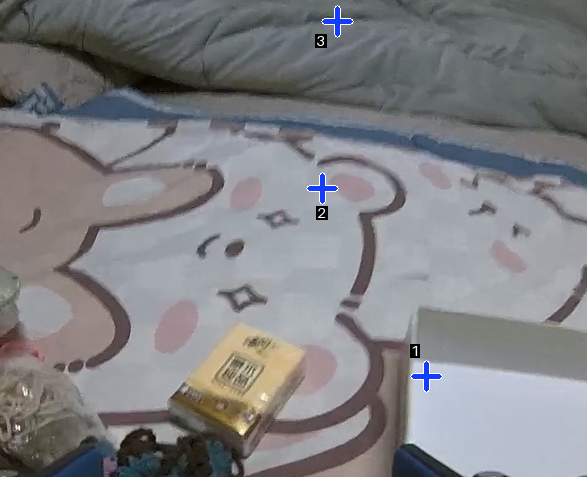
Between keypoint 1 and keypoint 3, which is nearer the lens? keypoint 1
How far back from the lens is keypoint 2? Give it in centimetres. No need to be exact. 47
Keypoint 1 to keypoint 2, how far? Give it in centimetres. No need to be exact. 23
